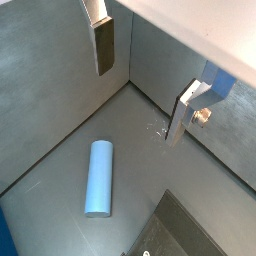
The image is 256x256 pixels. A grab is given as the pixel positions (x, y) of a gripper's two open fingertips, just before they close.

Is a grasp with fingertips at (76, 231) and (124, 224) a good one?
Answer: No

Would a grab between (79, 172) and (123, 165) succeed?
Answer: Yes

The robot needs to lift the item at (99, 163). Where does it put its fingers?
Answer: [[83, 179], [118, 179]]

